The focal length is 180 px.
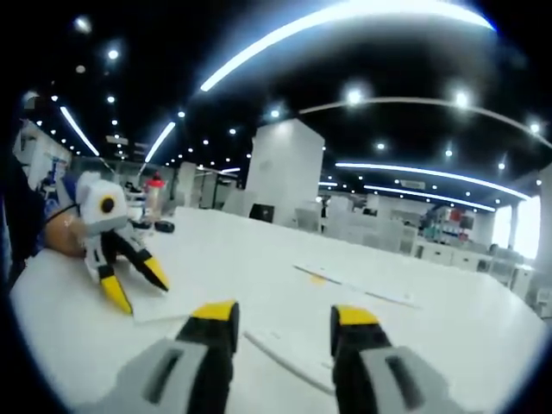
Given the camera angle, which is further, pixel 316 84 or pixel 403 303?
pixel 316 84

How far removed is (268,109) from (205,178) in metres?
3.306

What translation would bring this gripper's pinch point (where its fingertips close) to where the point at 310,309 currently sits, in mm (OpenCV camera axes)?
(28, 69, 104)

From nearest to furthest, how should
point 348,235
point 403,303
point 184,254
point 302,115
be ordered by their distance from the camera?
point 403,303
point 184,254
point 348,235
point 302,115

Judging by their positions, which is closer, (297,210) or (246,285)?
(246,285)

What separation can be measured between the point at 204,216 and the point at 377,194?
556.9 centimetres

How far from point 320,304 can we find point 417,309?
0.609ft

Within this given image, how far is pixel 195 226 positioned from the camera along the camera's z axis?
2.302 feet

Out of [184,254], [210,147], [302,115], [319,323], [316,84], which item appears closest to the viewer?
[319,323]

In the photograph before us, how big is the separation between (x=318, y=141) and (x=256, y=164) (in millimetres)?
1425

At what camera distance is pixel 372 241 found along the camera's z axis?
0.922 meters

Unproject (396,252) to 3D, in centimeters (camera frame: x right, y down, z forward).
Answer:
(59.8, 16.6, 80.4)

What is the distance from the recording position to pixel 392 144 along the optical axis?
3407 millimetres

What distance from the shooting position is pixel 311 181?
3.526 meters

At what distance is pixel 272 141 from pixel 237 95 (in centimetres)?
116.1

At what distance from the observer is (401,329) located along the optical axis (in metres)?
0.175

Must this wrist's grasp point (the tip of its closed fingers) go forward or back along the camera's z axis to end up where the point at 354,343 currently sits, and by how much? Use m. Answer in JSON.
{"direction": "back", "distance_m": 0.066}

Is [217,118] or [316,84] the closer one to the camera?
[316,84]

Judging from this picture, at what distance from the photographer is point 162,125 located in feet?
10.927

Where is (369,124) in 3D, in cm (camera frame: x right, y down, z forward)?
(178.2, -194.8, 299.9)

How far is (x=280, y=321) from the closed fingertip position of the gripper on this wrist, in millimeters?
96

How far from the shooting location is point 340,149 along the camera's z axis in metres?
4.310

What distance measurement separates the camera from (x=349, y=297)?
279mm

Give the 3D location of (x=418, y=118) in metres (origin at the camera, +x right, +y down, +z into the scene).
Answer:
(2.537, -1.891, 2.236)

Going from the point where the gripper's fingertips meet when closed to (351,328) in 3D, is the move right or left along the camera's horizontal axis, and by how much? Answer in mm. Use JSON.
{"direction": "right", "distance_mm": 24}

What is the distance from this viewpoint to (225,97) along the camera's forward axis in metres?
2.735

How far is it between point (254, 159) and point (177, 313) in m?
3.642
